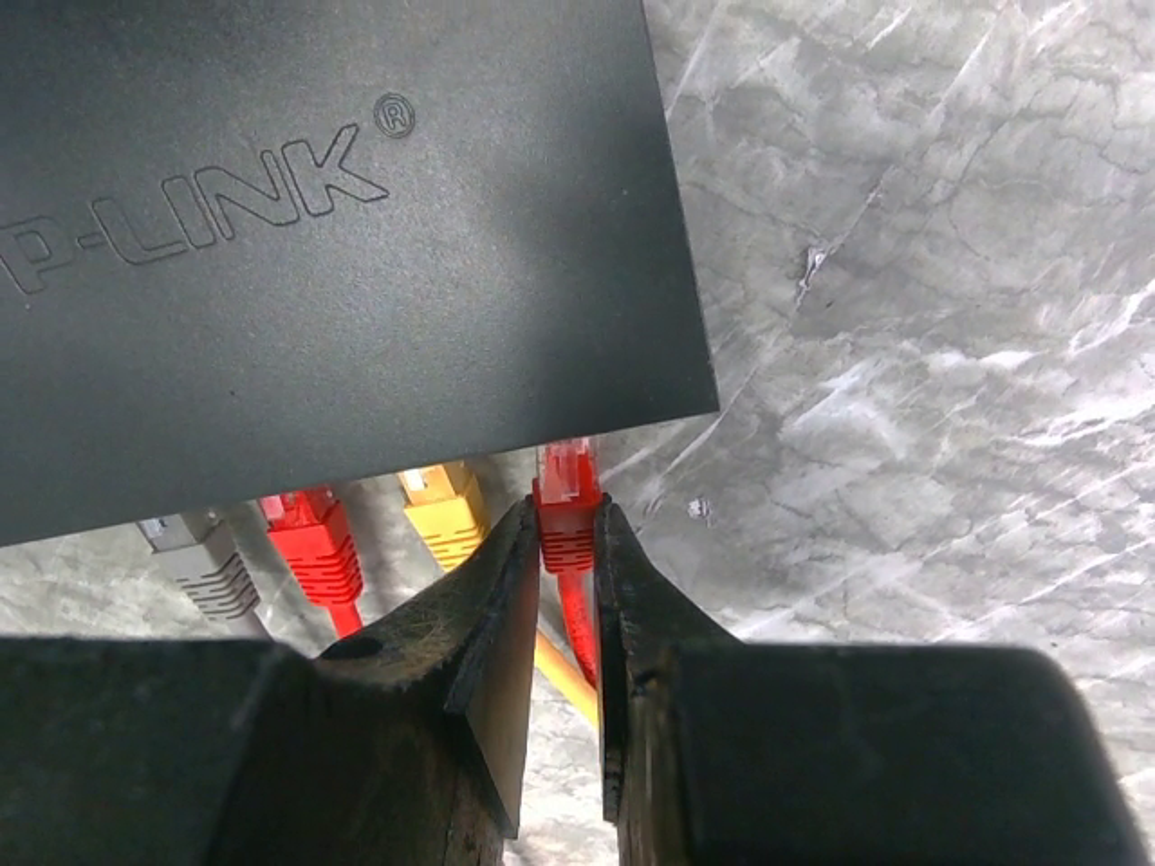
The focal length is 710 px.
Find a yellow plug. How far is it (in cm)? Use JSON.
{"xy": [446, 515], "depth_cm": 14.4}
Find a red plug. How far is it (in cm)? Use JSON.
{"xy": [311, 533], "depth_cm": 14.4}
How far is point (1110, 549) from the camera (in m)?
0.150
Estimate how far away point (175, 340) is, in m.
0.113
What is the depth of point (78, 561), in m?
0.175
